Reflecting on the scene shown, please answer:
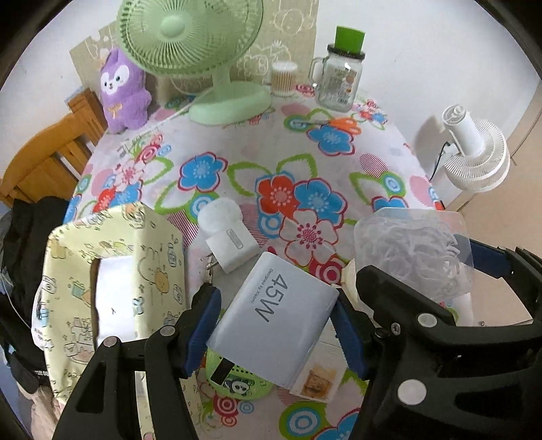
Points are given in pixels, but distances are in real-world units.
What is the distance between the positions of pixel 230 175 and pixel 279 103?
22.1 centimetres

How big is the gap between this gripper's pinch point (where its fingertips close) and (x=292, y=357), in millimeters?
54

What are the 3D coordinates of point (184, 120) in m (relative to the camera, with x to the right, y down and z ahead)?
(-0.183, -0.239, 0.352)

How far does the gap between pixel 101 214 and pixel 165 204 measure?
0.403 ft

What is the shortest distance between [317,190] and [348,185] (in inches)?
1.93

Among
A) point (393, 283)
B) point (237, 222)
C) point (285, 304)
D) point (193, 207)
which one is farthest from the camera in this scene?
point (193, 207)

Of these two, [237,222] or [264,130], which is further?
[264,130]

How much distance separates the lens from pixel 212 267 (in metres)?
0.226

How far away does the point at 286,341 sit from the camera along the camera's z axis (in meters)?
0.085

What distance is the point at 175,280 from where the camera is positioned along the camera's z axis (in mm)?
180

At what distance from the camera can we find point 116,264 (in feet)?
0.706

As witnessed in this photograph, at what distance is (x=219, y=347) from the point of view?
0.080 m

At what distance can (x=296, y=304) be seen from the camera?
9.3 centimetres

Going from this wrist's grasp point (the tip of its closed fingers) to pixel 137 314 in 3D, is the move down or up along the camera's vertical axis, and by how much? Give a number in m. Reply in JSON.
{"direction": "down", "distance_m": 0.018}

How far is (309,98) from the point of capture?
383mm

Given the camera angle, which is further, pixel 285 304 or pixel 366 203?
pixel 366 203

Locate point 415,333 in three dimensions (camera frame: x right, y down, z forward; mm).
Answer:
(44, 30, 48)

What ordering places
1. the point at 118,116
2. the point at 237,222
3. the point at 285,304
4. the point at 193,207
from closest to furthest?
the point at 285,304, the point at 237,222, the point at 193,207, the point at 118,116

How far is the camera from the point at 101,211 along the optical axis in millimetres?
142

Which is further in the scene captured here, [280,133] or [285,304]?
[280,133]

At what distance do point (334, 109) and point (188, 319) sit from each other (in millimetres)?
441

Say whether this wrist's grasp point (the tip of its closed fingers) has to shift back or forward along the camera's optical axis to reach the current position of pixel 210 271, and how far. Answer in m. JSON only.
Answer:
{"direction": "forward", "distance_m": 0.095}

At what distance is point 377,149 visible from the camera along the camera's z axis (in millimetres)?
316

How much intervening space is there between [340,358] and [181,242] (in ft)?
0.675

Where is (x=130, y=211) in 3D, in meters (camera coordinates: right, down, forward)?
(-0.123, -0.022, 0.148)

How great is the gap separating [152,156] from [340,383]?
0.440m

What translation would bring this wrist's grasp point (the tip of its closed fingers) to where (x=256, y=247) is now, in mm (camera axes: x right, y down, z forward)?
(-17, -23, 87)
